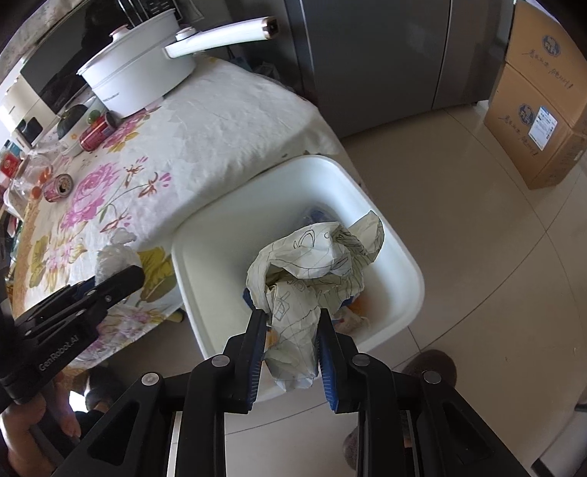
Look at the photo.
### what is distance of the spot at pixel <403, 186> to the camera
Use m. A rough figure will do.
Its depth is about 0.52 m.

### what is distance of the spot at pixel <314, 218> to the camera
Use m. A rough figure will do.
Its depth is about 0.33 m.

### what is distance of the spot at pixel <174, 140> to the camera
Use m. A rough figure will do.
Its depth is about 0.27 m.

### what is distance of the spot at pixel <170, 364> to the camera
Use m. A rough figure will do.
Its depth is about 0.44 m.

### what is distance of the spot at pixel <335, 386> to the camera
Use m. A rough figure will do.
Its depth is about 0.06 m.

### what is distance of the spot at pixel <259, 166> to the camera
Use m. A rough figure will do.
Its depth is about 0.24 m.

